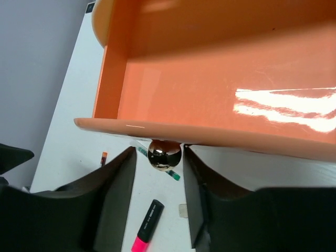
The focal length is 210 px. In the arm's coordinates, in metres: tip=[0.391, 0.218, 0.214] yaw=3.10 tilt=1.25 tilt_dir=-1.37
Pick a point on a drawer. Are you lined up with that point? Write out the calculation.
Drawer: pixel (220, 89)
Going straight down, the gripper lands at: (244, 171)
Gap right in the picture ~ 0.042 m (as if seen from straight overhead; perspective puts the point's pixel left of the landing spot)
Gap up in the picture ~ 0.046 m
Picture right, in the arm's axes = (cos(yaw), sin(yaw)) = (cos(3.10), sin(3.10)) = (-0.999, 0.042)
Picture up, in the arm's axes = (-sin(yaw), cos(yaw)) = (-0.042, -0.999)
Move = gap right * picture right + gap up * picture up = 0.042 * (-0.999, 0.042) + 0.046 * (-0.042, -0.999) = (-0.044, -0.044) m
Goal = tip + move = (0.391, 0.218) + (-0.044, -0.044) = (0.347, 0.174) m
Length of the move = sqrt((-0.044)**2 + (-0.044)**2) = 0.062 m
Lined up (within 0.02 m)? 0.062 >= 0.02, so no
